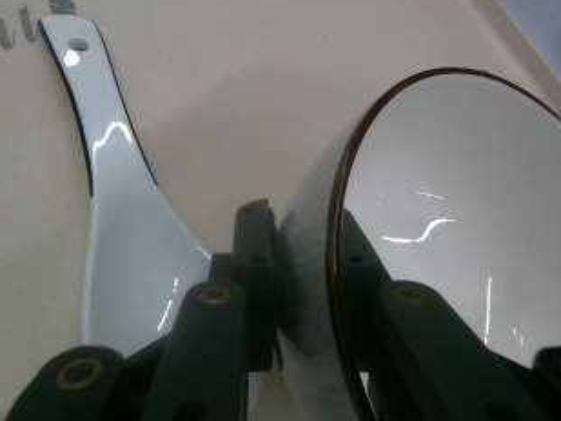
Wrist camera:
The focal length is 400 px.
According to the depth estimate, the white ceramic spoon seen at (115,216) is 11.3 cm from the camera.
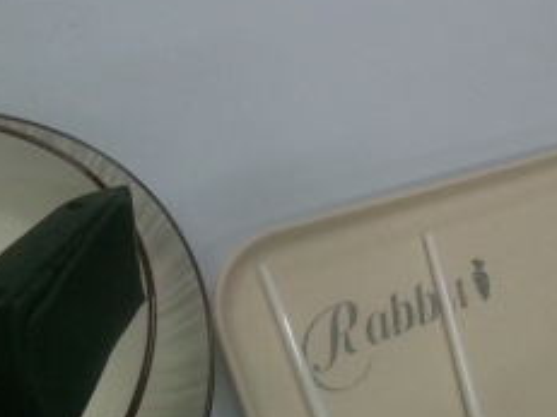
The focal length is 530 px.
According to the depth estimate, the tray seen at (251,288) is 21.5 cm from the camera.
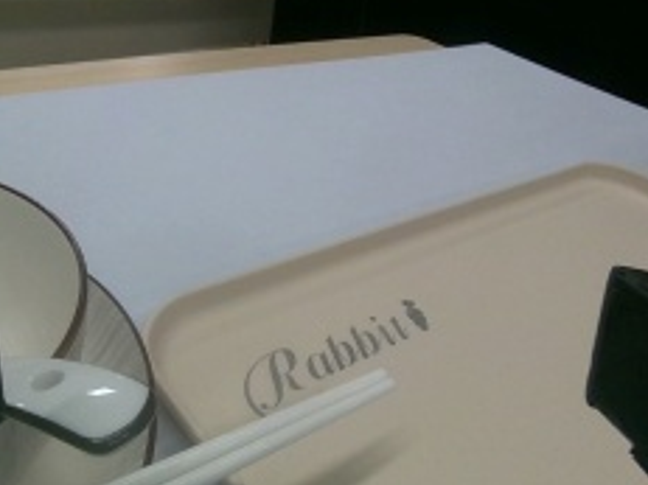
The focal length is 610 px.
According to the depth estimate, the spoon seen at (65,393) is 9.9 cm from the camera.
